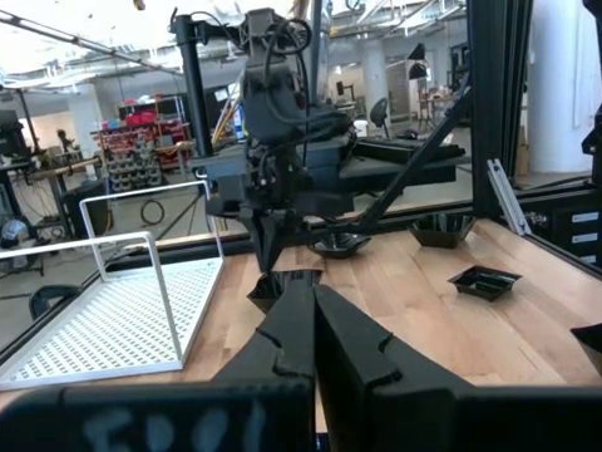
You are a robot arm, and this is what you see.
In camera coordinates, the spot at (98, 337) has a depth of 41.8 centimeters.
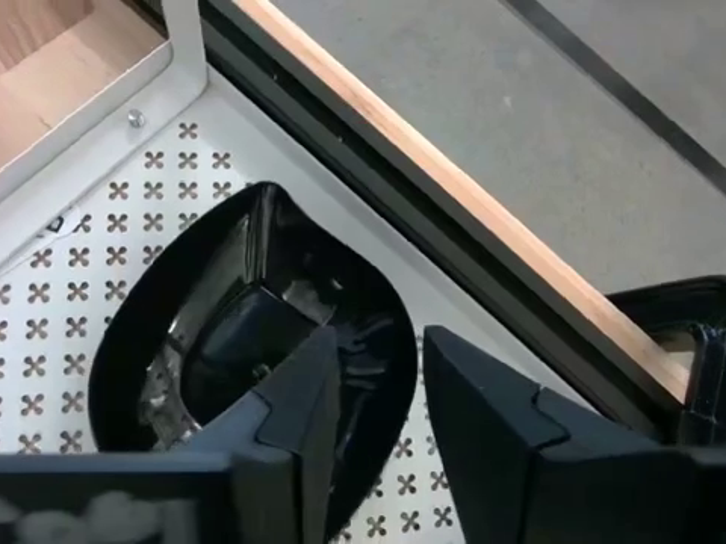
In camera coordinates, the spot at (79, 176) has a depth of 15.9 centimeters.
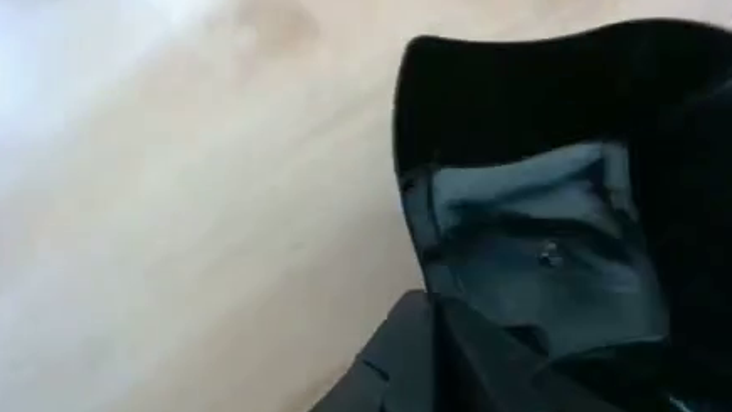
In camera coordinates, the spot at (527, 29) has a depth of 15.9 centimeters.
